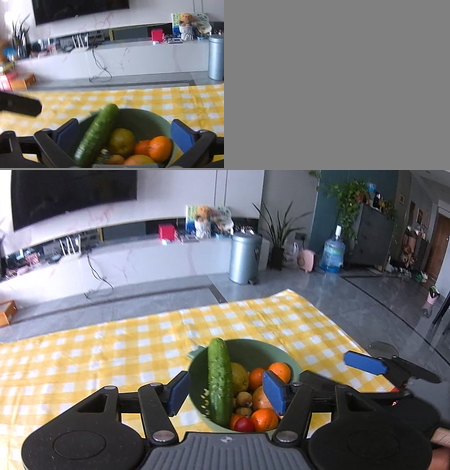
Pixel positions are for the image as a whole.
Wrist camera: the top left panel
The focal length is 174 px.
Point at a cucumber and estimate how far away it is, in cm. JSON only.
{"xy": [97, 134], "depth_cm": 27.8}
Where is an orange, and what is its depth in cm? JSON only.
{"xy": [160, 148], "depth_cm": 25.6}
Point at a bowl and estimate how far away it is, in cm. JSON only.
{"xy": [151, 117], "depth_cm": 32.7}
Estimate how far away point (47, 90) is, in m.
1.761
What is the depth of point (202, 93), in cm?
51.7
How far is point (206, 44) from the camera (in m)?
1.583
